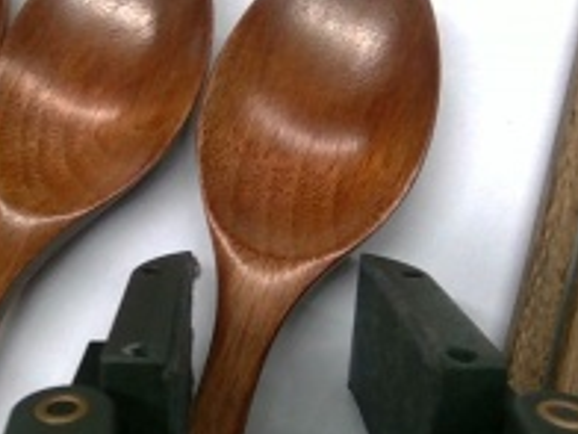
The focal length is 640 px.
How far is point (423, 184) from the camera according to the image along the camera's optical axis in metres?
0.132

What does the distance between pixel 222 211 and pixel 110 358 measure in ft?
0.176

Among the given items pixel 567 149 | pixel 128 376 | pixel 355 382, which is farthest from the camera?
pixel 567 149

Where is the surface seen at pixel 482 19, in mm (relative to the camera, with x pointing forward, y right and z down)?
(148, 41, -43)

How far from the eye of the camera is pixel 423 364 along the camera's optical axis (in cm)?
7.2

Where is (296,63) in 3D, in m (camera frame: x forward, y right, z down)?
(0.128, 0.001, -0.030)

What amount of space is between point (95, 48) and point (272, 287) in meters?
0.062

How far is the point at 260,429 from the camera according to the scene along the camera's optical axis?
112 millimetres

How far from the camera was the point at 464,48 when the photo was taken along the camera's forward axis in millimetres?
145

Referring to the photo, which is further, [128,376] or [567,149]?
[567,149]

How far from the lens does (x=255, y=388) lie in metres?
0.108

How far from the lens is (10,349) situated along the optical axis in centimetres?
11.5

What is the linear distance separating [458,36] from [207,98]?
0.191 ft

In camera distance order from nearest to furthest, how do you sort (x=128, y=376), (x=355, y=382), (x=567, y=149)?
(x=128, y=376) → (x=355, y=382) → (x=567, y=149)

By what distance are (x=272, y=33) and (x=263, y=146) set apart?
23 millimetres

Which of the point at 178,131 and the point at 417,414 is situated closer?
the point at 417,414

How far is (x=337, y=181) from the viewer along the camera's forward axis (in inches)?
4.79

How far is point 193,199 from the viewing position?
12.9 centimetres

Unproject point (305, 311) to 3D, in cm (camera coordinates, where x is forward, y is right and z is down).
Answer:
(12.2, 0.3, 1.8)

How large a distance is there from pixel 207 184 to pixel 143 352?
5.4 centimetres

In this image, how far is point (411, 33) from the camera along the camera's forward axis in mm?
127

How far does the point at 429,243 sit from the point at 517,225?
1.8 centimetres

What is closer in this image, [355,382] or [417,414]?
[417,414]
